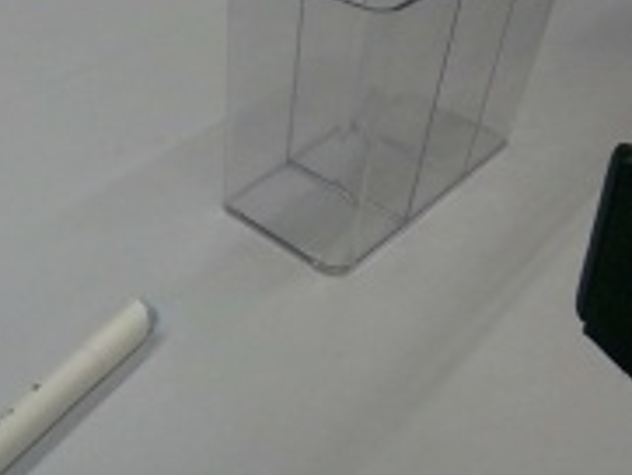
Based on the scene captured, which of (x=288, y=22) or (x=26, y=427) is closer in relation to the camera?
(x=26, y=427)

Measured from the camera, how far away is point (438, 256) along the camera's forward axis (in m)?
0.299

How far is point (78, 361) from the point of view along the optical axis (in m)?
0.225

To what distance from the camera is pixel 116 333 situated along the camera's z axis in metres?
0.235

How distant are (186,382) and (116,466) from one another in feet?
0.118

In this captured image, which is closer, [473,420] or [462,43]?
[473,420]

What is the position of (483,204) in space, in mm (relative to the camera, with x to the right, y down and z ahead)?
(66, -14, 325)

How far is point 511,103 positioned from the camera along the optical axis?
0.333m

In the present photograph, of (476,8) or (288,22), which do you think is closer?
(288,22)

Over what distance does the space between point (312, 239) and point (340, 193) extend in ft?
0.085

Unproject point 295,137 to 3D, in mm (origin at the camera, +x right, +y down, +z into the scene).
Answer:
(-8, -34, 262)

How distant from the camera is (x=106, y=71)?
38.2 centimetres

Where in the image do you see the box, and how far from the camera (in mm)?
(385, 78), 234 mm

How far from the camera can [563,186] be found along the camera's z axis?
34.0 centimetres

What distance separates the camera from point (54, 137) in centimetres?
33.3

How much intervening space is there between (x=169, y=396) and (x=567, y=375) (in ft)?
0.416

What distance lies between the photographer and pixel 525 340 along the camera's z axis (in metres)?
0.271

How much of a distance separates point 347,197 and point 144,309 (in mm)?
78
